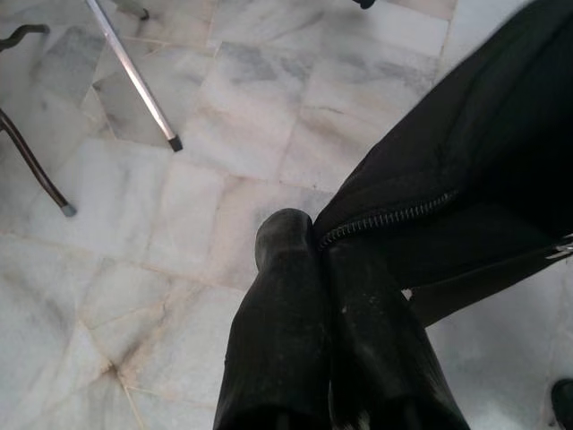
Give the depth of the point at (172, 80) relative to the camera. about 908 mm
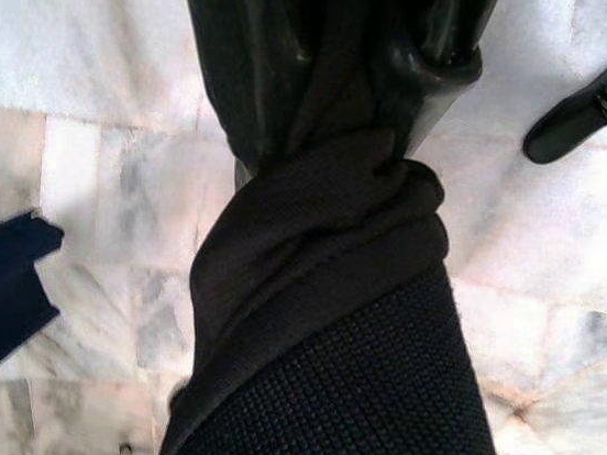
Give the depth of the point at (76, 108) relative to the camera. about 793 mm
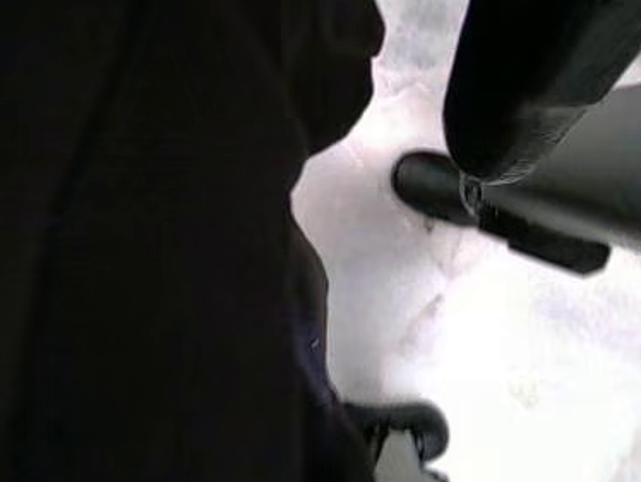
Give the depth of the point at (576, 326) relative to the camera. about 715 mm
